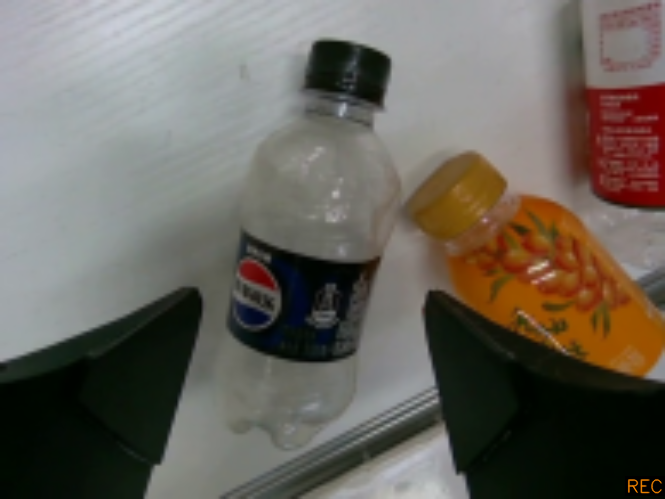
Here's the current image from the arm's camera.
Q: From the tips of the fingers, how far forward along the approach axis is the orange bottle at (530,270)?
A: About 1.4 centimetres
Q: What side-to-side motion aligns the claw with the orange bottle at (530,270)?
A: Right 8.5 centimetres
